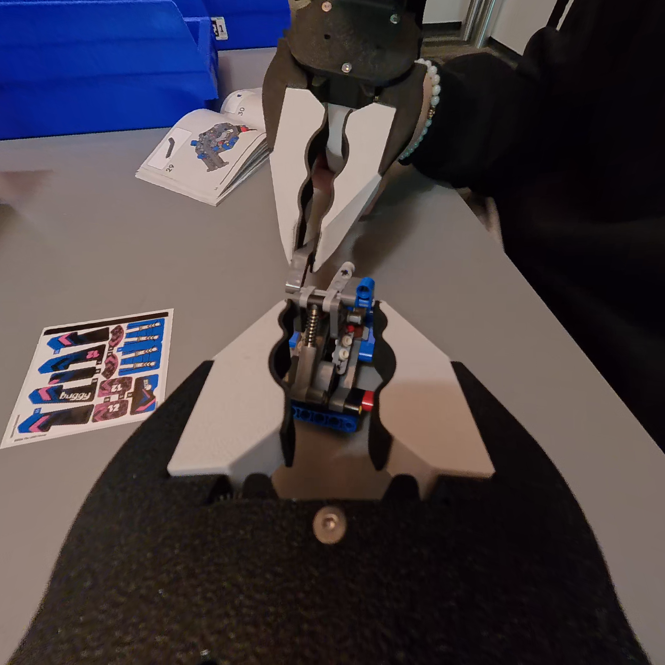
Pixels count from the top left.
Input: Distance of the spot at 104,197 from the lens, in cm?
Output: 26.8 cm
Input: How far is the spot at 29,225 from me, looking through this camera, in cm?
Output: 24.5 cm
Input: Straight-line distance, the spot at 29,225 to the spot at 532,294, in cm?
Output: 42.7 cm
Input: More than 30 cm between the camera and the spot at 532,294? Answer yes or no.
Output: no
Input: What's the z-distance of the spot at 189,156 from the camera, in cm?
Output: 28.8 cm
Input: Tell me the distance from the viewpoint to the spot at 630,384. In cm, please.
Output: 20.0 cm
